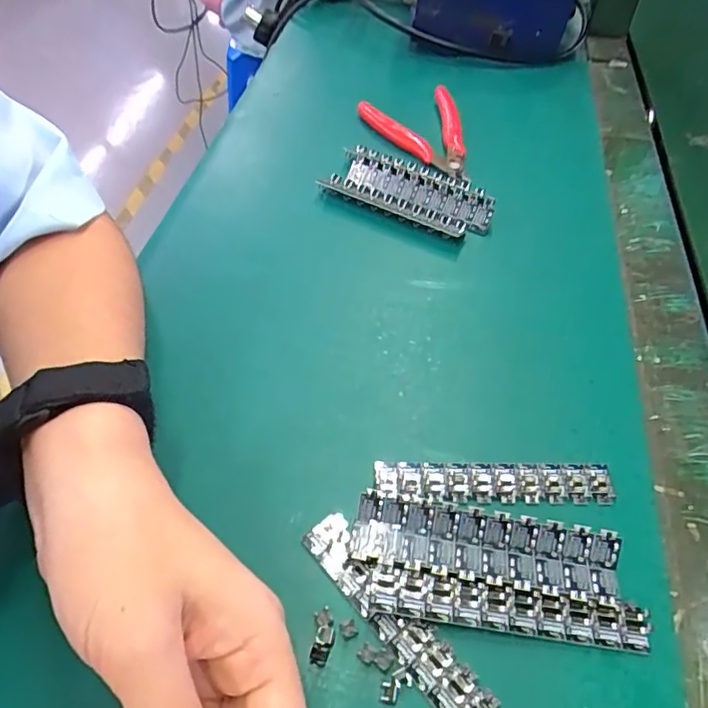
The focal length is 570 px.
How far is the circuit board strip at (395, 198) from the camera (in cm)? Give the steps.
Edges: (334, 172), (487, 232)
Real size ≈ 11.6 cm
Size in the image = √((487 − 334)² + (232 − 172)²) = 164 px
Depth = focal length × real size ÷ size in the image = 570 × 11.6 ÷ 164 = 40.3 cm
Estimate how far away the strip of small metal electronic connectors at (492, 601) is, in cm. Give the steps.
Edges: (366, 585), (651, 630)
Real size ≈ 11.5 cm
Size in the image = √((651 − 366)² + (630 − 585)²) = 289 px
Depth = focal length × real size ÷ size in the image = 570 × 11.5 ÷ 289 = 22.7 cm
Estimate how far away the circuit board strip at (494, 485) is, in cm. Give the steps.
Edges: (373, 482), (611, 485)
Real size ≈ 10.9 cm
Size in the image = √((611 − 373)² + (485 − 482)²) = 238 px
Depth = focal length × real size ÷ size in the image = 570 × 10.9 ÷ 238 = 26.1 cm
